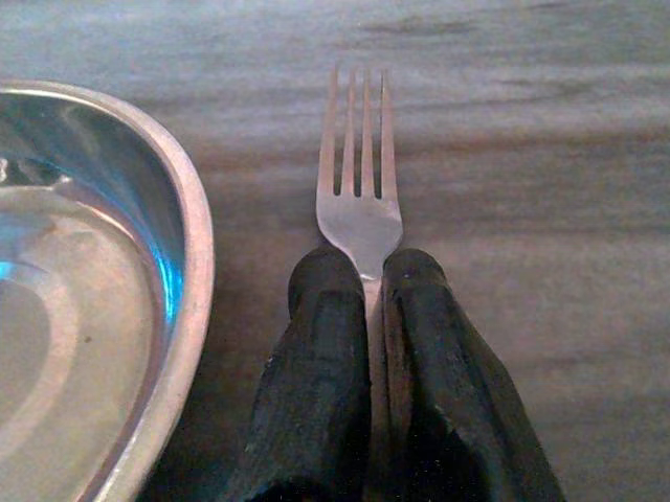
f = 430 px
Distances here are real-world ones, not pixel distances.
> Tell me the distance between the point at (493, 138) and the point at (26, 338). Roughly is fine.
approximately 14 centimeters
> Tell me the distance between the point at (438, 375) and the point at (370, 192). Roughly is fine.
approximately 7 centimeters
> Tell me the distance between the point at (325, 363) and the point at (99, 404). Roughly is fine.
approximately 6 centimeters
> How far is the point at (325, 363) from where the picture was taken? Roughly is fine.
approximately 6 centimeters
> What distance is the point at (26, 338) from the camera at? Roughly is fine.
approximately 10 centimeters
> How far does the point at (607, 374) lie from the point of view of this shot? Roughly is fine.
approximately 9 centimeters
